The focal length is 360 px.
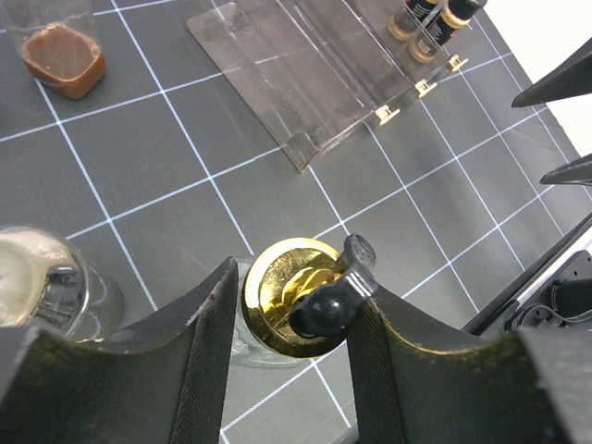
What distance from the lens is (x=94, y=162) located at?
34.5cm

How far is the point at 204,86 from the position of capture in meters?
0.404

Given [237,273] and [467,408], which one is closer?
[467,408]

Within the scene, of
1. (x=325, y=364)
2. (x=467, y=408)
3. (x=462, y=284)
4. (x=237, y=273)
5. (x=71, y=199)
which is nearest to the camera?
(x=467, y=408)

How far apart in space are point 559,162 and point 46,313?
26.86 inches

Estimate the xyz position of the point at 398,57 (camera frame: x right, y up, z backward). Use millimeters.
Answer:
(142, 233, -507)

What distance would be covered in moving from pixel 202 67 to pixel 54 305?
0.331 m

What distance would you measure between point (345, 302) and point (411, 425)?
36 mm

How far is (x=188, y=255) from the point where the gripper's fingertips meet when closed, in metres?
0.225

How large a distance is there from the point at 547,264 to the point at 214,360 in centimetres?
54.8

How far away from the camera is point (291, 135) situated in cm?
42.1

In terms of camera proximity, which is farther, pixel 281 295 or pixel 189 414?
pixel 281 295

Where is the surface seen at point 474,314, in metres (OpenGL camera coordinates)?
(0.216, -0.110, -0.440)

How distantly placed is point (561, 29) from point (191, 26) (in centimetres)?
57.6

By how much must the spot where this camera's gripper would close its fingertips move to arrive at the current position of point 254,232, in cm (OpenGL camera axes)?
(-4.0, 0.9, -22.8)

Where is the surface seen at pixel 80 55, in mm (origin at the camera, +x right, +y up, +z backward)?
(-203, 158, -337)

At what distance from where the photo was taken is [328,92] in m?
0.423

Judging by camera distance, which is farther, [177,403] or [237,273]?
[237,273]

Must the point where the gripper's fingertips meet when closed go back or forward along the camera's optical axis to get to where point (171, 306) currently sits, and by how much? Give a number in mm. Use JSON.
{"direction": "back", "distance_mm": 53}

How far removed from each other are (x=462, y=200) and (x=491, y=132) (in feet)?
0.445

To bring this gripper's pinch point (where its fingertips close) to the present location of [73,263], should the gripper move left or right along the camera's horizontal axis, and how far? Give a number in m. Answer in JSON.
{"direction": "left", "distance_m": 0.102}

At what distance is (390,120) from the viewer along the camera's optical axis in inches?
18.81

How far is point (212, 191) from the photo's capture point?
375 millimetres

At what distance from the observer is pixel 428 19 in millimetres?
480

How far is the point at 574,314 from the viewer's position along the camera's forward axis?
1.441ft

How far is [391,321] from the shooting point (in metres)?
0.084

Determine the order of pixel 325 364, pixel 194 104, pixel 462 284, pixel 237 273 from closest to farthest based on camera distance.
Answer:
pixel 237 273
pixel 325 364
pixel 194 104
pixel 462 284
